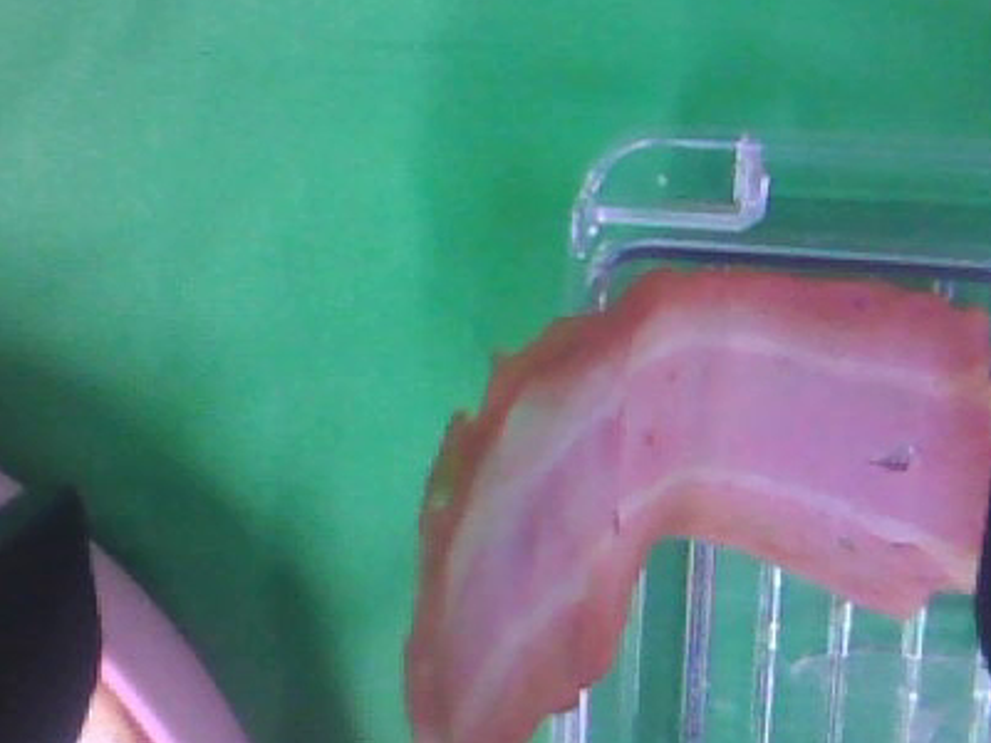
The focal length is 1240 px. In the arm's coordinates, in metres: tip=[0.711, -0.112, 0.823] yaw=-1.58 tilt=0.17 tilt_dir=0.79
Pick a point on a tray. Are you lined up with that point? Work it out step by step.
Tray: at (774, 724)
Going straight down, the gripper lands at: (514, 555)
Error right in the image ≈ 0.037 m
Error up in the image ≈ -0.071 m
Image right, in the arm's axes = (cos(yaw), sin(yaw)) = (cos(-1.58), sin(-1.58)) = (-0.009, -1.000)
Image up, in the arm's axes = (-sin(yaw), cos(yaw)) = (1.000, -0.009)
Move = error right × image right + error up × image up = 0.037 × (-0.009, -1.000) + (-0.071) × (1.000, -0.009) = (-0.071, -0.036) m
Goal = tip + move = (0.711, -0.112) + (-0.071, -0.036) = (0.640, -0.148) m
Distance to move = √((-0.071)² + (-0.036)²) = 0.080 m
Lined up (within 0.02 m)? 0.080 ≥ 0.02, so no
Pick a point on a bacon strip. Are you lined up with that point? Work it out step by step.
Bacon strip: at (806, 424)
Going straight down, the gripper lands at: (514, 555)
Error right in the image ≈ 0.038 m
Error up in the image ≈ -0.014 m (as if seen from straight overhead; perspective puts the point's pixel above the landing spot)
Image right, in the arm's axes = (cos(yaw), sin(yaw)) = (cos(-1.58), sin(-1.58)) = (-0.009, -1.000)
Image up, in the arm's axes = (-sin(yaw), cos(yaw)) = (1.000, -0.009)
Move = error right × image right + error up × image up = 0.038 × (-0.009, -1.000) + (-0.014) × (1.000, -0.009) = (-0.014, -0.038) m
Goal = tip + move = (0.711, -0.112) + (-0.014, -0.038) = (0.697, -0.150) m
Distance to move = √((-0.014)² + (-0.038)²) = 0.040 m
Lined up (within 0.02 m)? 0.040 ≥ 0.02, so no
